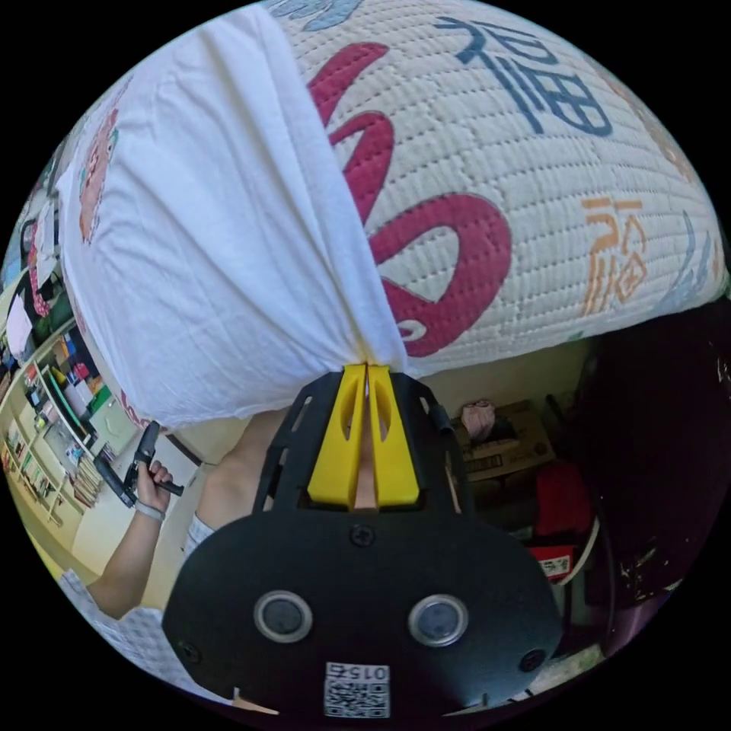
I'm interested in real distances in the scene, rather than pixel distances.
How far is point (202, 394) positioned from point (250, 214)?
0.186 metres

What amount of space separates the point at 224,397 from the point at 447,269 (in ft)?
0.706

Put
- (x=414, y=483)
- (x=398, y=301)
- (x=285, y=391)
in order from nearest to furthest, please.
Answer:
(x=414, y=483) → (x=398, y=301) → (x=285, y=391)

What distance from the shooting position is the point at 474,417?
0.733m

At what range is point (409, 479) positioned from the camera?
0.205ft

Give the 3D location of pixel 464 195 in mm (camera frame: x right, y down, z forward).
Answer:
(36, -65, 58)

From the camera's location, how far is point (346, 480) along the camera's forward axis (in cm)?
6.3

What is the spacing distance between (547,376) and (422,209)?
870mm

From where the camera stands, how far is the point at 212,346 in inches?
5.23

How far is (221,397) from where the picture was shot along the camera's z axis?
183mm

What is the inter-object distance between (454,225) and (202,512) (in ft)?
1.440

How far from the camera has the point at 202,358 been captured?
143 mm

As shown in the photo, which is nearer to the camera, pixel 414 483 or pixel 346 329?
pixel 414 483

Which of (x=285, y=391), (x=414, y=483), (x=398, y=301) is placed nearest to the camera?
(x=414, y=483)

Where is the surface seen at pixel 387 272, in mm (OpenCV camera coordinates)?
(9, -42, 86)

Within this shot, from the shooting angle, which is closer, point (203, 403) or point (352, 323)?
point (352, 323)

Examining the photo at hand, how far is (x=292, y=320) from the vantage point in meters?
0.109

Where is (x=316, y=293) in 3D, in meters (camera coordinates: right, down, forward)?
(-0.025, -0.038, 0.098)

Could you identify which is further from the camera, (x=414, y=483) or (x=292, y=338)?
(x=292, y=338)

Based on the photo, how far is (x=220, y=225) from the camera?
0.075 meters

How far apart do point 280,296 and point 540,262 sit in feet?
0.403

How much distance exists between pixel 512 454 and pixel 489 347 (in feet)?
2.276

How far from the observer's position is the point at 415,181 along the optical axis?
0.195 feet
